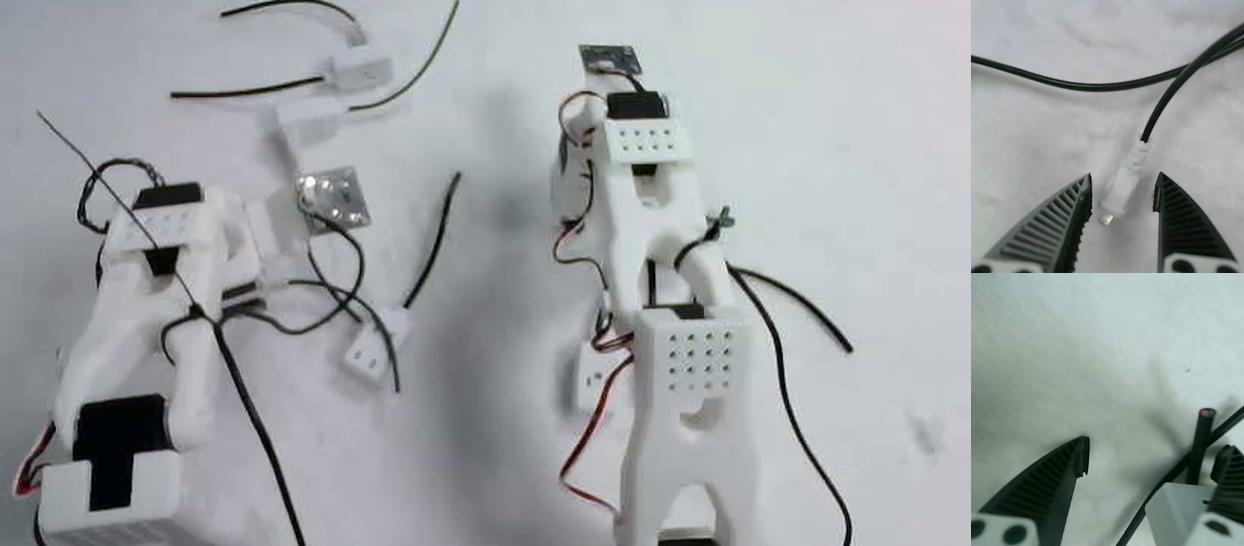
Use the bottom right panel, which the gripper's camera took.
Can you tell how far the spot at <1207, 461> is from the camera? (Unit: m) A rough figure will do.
about 0.13 metres
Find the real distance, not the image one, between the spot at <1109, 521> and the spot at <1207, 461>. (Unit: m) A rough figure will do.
about 0.06 metres
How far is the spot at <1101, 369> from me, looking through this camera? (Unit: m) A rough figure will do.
about 0.11 metres
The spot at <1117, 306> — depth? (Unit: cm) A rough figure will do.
about 10 centimetres
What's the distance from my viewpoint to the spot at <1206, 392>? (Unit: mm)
about 117 millimetres
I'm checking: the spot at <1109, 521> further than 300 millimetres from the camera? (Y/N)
N
